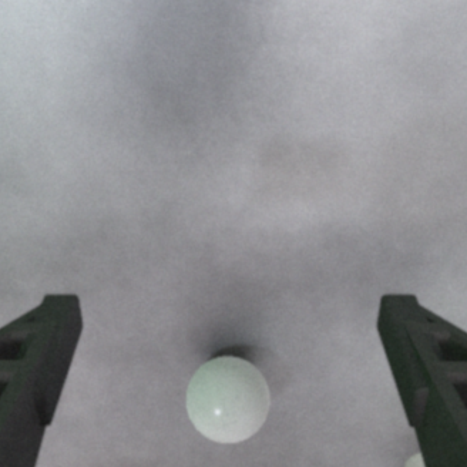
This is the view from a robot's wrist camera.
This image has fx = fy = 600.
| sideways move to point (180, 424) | Left by 2.6 cm. |
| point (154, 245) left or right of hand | Left. |
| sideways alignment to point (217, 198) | Left by 0.5 cm. |
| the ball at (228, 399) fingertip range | 13.9 cm. |
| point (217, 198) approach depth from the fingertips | 11.2 cm. |
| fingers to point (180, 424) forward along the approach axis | 11.9 cm. |
